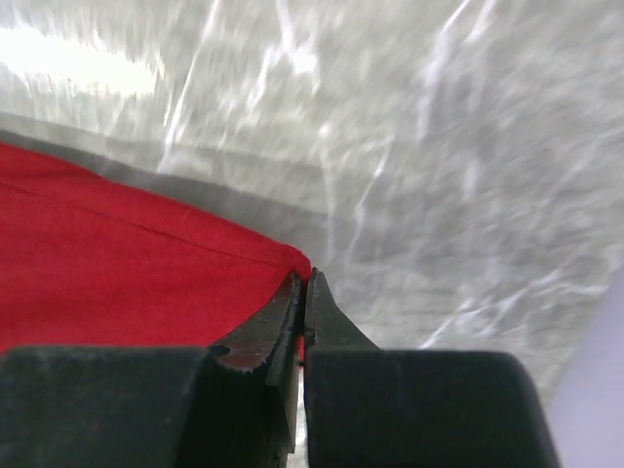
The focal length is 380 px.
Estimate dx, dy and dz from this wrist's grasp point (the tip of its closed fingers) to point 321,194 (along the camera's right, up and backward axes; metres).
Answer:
(0.006, 0.036, -0.035)

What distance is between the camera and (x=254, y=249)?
0.583 ft

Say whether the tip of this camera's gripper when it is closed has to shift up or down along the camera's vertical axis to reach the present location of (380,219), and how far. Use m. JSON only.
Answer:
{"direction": "up", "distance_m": 0.025}

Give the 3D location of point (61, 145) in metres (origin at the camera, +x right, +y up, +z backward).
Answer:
(-0.110, 0.037, -0.162)

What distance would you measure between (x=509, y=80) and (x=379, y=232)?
0.309 feet

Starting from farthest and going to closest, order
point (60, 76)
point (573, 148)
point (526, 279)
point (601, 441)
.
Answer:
point (601, 441) > point (526, 279) > point (573, 148) > point (60, 76)

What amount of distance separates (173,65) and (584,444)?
329 millimetres

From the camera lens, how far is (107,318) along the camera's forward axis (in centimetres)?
18.6

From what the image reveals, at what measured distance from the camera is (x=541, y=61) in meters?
0.179

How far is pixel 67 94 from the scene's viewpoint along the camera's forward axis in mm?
156

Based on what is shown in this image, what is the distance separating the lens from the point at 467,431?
0.030 meters

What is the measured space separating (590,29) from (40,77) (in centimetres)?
24.2

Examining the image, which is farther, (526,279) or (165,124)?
(526,279)

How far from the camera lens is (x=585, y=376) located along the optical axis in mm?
250

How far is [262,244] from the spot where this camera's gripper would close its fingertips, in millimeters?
38

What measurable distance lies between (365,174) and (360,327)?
0.280 feet

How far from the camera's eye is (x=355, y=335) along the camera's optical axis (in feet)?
0.281

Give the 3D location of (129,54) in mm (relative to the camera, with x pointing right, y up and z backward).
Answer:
(-77, 72, -154)

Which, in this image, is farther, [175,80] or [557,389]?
[557,389]

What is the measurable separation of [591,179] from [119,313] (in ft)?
0.828

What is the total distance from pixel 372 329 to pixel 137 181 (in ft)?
0.464

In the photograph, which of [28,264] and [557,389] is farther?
[557,389]

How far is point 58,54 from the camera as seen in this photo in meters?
0.151

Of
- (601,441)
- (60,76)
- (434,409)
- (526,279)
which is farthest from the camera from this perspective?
(601,441)

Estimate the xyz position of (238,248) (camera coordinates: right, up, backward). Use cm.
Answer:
(-3.7, -0.7, -17.6)

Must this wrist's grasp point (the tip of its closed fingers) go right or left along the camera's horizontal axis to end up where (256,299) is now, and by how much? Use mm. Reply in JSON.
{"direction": "left", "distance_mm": 25}

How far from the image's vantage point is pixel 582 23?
6.91 inches
